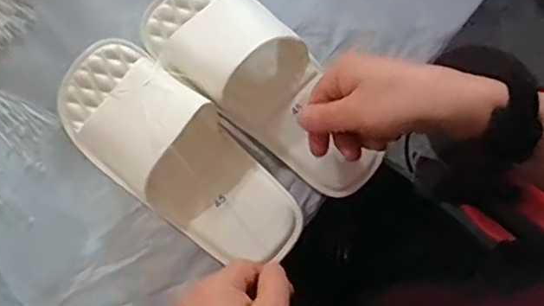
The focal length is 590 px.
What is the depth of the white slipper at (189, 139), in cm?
47.6
